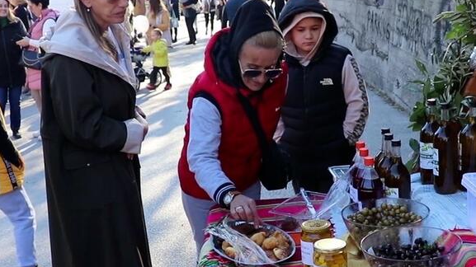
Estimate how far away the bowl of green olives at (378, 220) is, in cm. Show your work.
Opposite edges: (348, 231), (427, 206)
Real span ≈ 30.5 cm
Apparent span = √((427 - 348)² + (231 - 206)²) = 83 px
Focal length ≈ 610 px
Distance = focal length · real span / apparent span = 610 · 30.5 / 83 = 224.2 cm
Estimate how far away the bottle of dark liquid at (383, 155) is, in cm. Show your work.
Opposite edges: (389, 128), (379, 176)
Real span ≈ 21.2 cm
Apparent span = √((389 - 379)² + (176 - 128)²) = 49 px
Distance = focal length · real span / apparent span = 610 · 21.2 / 49 = 263.9 cm
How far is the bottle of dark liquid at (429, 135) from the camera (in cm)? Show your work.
Opposite edges: (432, 98), (423, 184)
Real span ≈ 38.3 cm
Apparent span = √((432 - 423)² + (184 - 98)²) = 86 px
Distance = focal length · real span / apparent span = 610 · 38.3 / 86 = 271.7 cm
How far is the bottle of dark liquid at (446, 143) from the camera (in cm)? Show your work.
Opposite edges: (447, 103), (446, 194)
Real span ≈ 38.8 cm
Apparent span = √((447 - 446)² + (194 - 103)²) = 91 px
Distance = focal length · real span / apparent span = 610 · 38.8 / 91 = 260.1 cm
